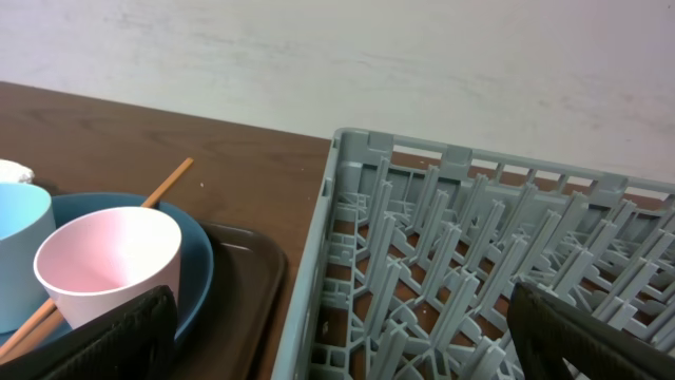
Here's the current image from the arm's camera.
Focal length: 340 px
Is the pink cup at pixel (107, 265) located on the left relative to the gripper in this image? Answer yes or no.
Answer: Yes.
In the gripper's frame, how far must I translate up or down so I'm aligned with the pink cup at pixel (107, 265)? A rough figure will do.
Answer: 8 centimetres down.
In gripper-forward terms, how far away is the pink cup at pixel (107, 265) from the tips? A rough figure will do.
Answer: Around 12 centimetres.
